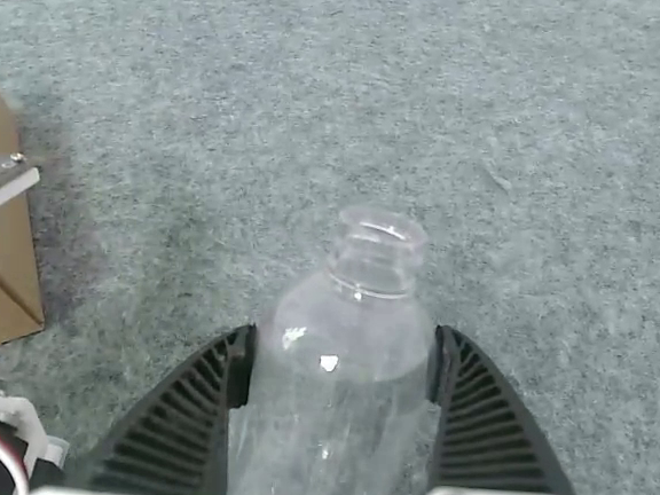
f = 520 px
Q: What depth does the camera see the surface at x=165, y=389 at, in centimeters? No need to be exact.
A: Roughly 10 centimeters from the viewpoint.
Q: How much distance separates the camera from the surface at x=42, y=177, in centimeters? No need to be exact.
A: Depth: 28 centimeters.
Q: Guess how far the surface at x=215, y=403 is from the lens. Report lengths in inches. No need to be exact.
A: Estimated at 4 inches.
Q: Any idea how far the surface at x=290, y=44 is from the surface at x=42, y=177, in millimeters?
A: approx 168 millimeters
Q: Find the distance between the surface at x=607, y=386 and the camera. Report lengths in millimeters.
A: The surface at x=607, y=386 sits about 221 millimeters away.
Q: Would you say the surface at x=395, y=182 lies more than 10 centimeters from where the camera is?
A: yes
